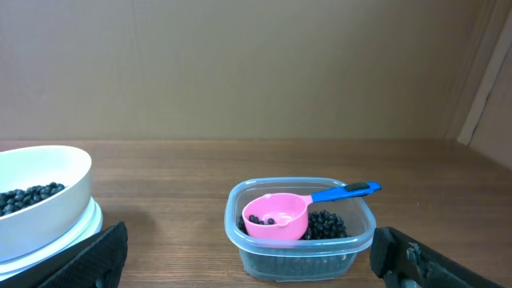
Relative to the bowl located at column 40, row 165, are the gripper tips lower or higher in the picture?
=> Lower.
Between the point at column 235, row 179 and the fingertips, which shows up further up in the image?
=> The point at column 235, row 179.
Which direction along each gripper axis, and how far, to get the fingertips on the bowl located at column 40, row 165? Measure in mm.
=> Left 296 mm, down 104 mm, forward 237 mm.
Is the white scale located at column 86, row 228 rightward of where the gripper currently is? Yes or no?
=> No.
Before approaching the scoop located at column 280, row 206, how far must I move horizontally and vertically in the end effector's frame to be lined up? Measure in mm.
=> Right 31 mm, down 127 mm.
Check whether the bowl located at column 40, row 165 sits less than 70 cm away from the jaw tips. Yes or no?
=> Yes.
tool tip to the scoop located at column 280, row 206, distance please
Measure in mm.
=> 223 mm.
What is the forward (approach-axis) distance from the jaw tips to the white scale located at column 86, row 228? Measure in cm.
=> 17 cm.
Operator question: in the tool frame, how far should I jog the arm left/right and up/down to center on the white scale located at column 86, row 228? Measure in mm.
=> Left 206 mm, down 154 mm.
